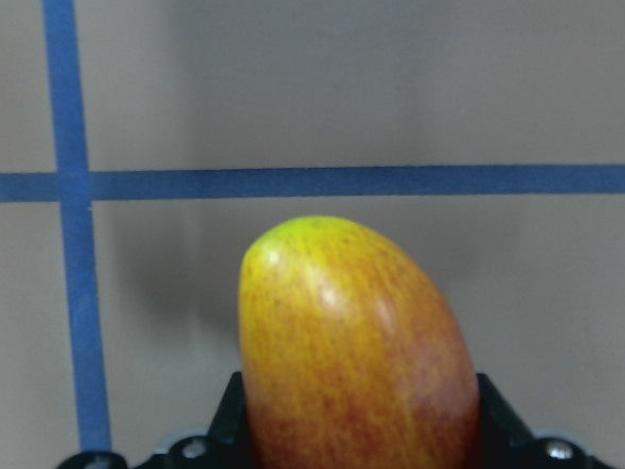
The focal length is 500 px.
- the surface at (17, 201) camera distance (mm): 163
- depth to the surface at (4, 138) (mm): 160
- the surface at (49, 166) depth (from camera) (mm): 162
- depth of the surface at (392, 86) (mm): 165
- range to the surface at (24, 254) (mm): 165
- point-to-point distance the surface at (32, 259)–the surface at (9, 455) (mm): 72
